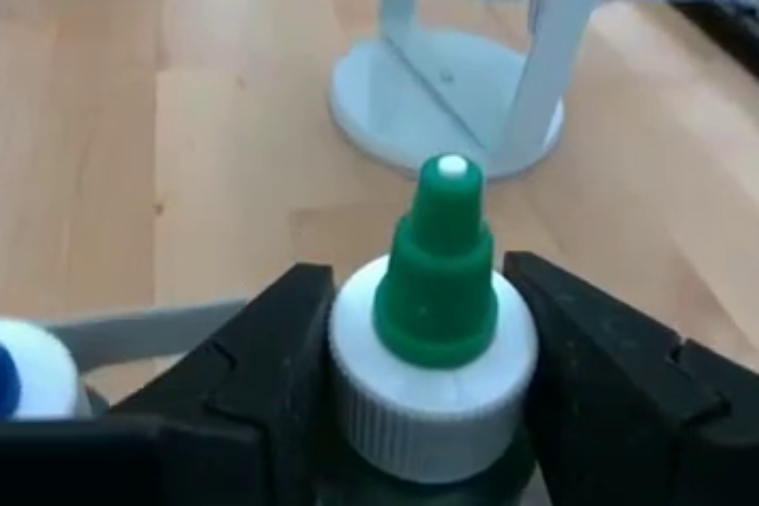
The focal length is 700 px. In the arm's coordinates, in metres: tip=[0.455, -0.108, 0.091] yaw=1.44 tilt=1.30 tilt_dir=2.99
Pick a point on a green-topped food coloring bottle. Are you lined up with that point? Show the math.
Green-topped food coloring bottle: at (432, 305)
Where the gripper would land if lowered vertically: below the image
Offset right in the image: about -0.002 m
Offset up in the image: about -0.022 m, ignoring height (the point only appears above the landing spot because of the viewpoint)
Image right, in the arm's axes = (cos(yaw), sin(yaw)) = (cos(1.44), sin(1.44)) = (0.130, 0.991)
Image up, in the arm's axes = (-sin(yaw), cos(yaw)) = (-0.991, 0.130)
Move = offset right * image right + offset up * image up = -0.002 * (0.130, 0.991) + (-0.022) * (-0.991, 0.130) = (0.022, -0.005) m
Goal = tip + move = (0.455, -0.108) + (0.022, -0.005) = (0.477, -0.113) m
Distance to move = sqrt(0.022^2 + (-0.005)^2) = 0.023 m
Lined up (within 0.02 m)? 0.023 >= 0.02, so no
